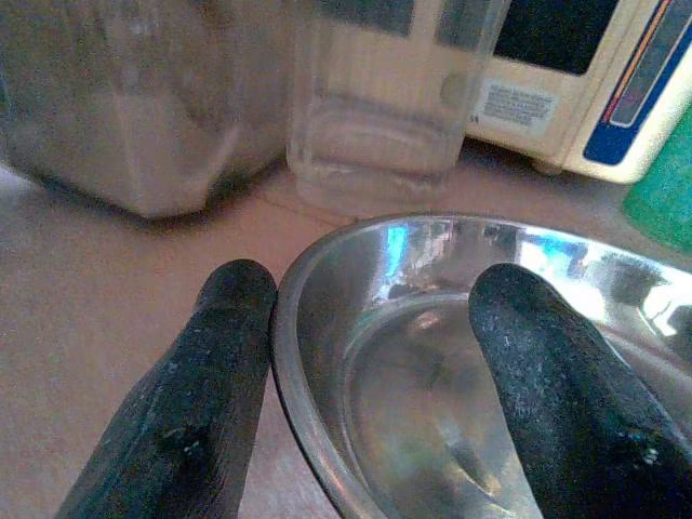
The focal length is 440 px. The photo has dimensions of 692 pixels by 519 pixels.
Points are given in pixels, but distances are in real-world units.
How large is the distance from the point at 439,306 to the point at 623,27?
0.144 meters

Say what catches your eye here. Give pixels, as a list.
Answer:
- clear glass jar [380, 120]
- bowl [454, 357]

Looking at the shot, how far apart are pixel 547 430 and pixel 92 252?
0.172m

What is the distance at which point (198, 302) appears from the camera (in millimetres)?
87

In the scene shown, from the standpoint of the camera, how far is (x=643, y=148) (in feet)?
0.677

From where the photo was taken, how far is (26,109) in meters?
0.151

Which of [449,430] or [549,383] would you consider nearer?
[549,383]

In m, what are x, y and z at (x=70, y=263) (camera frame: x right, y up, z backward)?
(-0.107, -0.002, -0.167)

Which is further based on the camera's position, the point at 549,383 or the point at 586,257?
the point at 586,257

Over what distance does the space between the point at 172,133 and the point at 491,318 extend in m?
0.125

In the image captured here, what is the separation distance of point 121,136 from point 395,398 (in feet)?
0.412

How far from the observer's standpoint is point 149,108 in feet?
0.474

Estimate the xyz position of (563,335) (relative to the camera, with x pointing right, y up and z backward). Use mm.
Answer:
(36, -13, -73)

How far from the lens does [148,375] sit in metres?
0.066

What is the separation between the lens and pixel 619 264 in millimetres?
168

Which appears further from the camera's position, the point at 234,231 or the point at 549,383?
the point at 234,231

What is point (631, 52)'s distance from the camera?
18.7cm

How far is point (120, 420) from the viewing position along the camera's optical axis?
60mm
